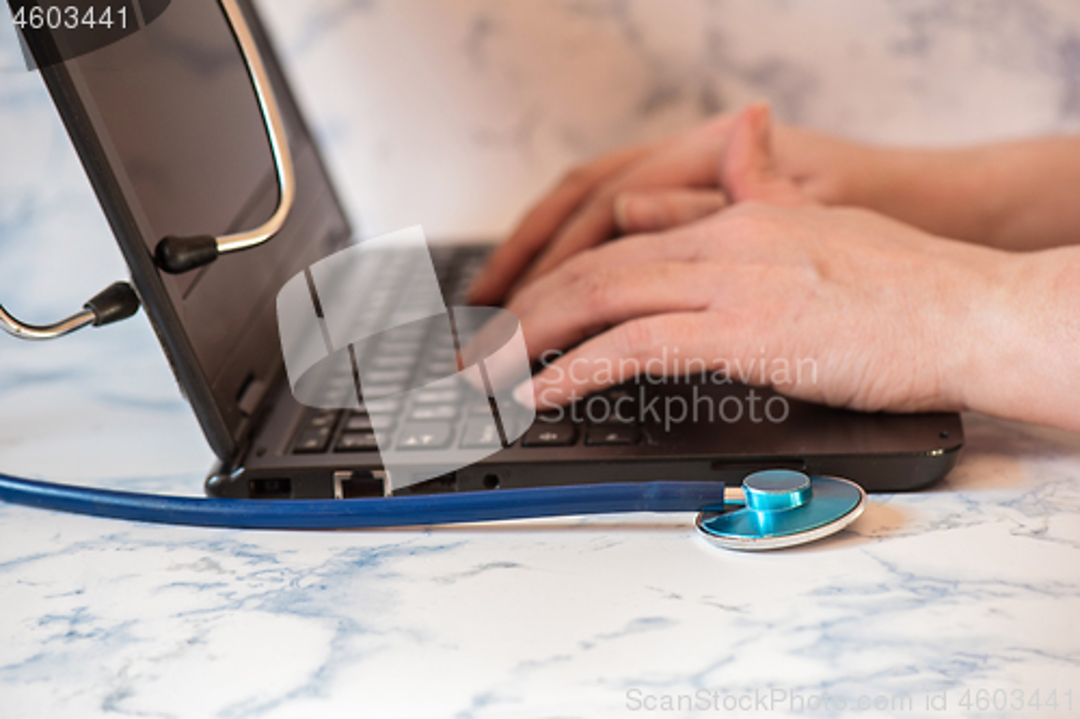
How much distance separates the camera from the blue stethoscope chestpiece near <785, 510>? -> around 39.4 centimetres
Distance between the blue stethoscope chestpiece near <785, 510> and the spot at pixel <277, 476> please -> around 14.3 centimetres
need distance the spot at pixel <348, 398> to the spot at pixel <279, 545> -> around 6.9 centimetres
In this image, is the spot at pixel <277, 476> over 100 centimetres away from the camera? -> no
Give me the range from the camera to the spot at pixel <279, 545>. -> around 40.8 centimetres
